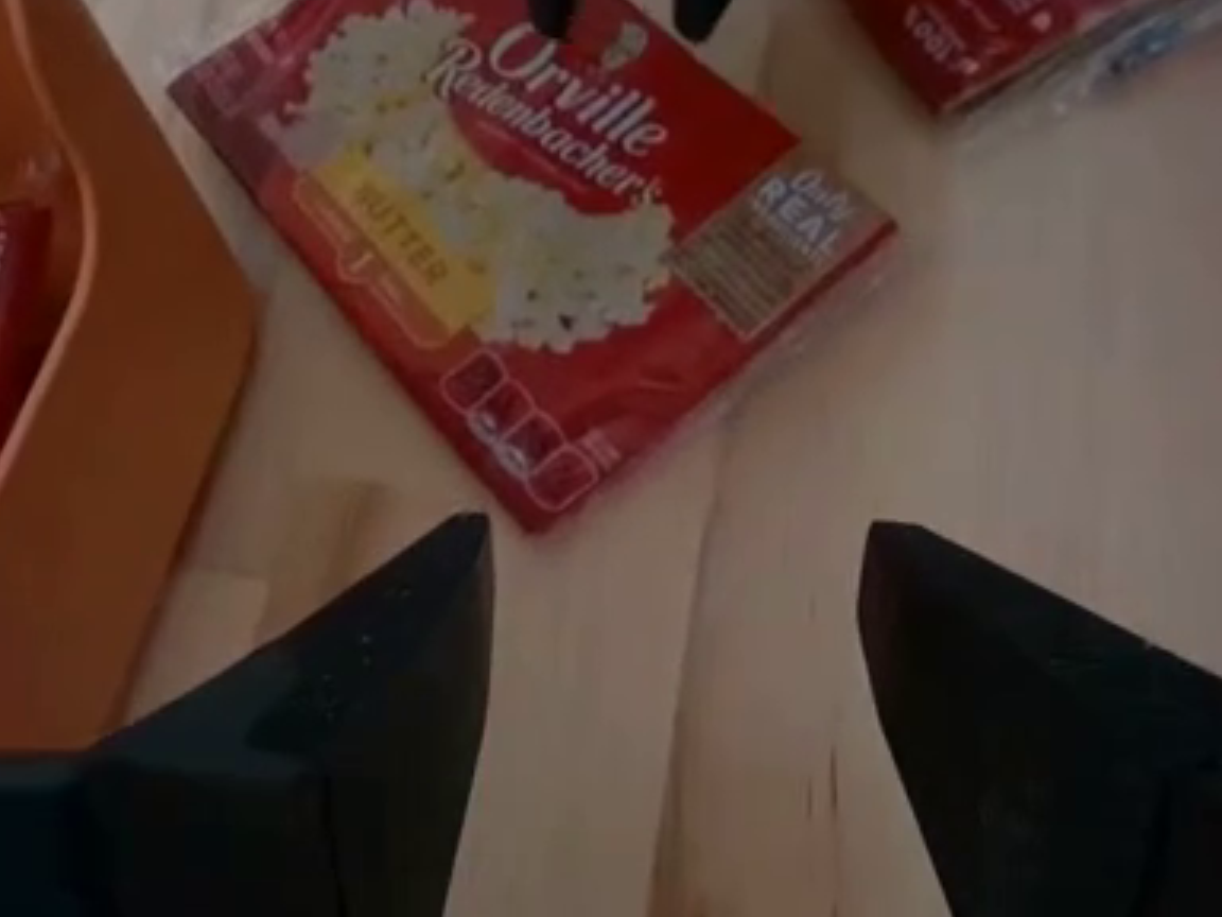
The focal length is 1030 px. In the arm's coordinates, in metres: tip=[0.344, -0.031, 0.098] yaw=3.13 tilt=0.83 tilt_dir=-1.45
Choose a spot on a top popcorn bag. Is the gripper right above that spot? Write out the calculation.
Top popcorn bag: at (568, 224)
Going straight down, the gripper lands at: (729, 722)
Gap right in the image ≈ -0.029 m
Gap up in the image ≈ 0.106 m
Image right, in the arm's axes = (cos(yaw), sin(yaw)) = (cos(3.13), sin(3.13)) = (-1.000, 0.012)
Image up, in the arm's axes = (-sin(yaw), cos(yaw)) = (-0.012, -1.000)
Move = gap right × image right + gap up × image up = -0.029 × (-1.000, 0.012) + 0.106 × (-0.012, -1.000) = (0.028, -0.106) m
New position = tip + move = (0.344, -0.031) + (0.028, -0.106) = (0.372, -0.137) m
Length of the move = √(0.028² + (-0.106)²) = 0.110 m
Lined up (within 0.02 m)? 0.110 ≥ 0.02, so no
